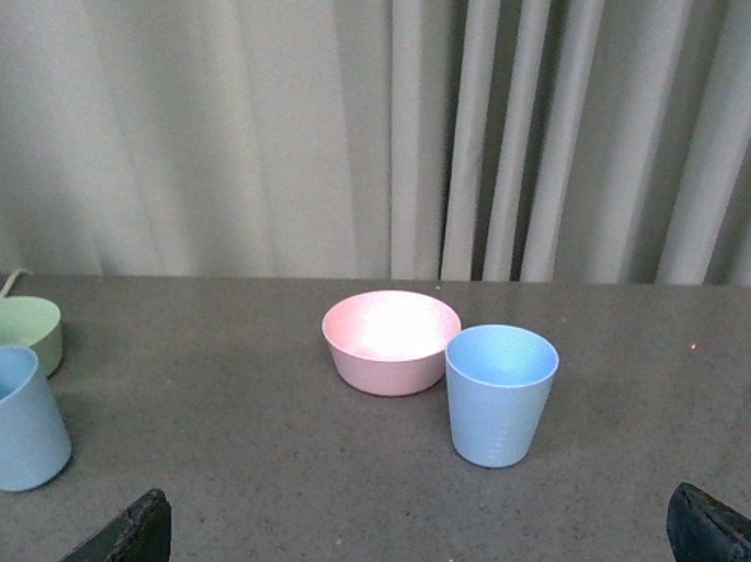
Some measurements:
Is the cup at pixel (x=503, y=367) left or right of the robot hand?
Right.

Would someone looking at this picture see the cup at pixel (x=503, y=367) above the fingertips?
Yes.

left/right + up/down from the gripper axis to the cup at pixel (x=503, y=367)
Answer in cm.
Right: 9.3 centimeters, then down: 15.6 centimeters.

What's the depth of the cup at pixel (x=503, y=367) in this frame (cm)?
45.1 centimeters.

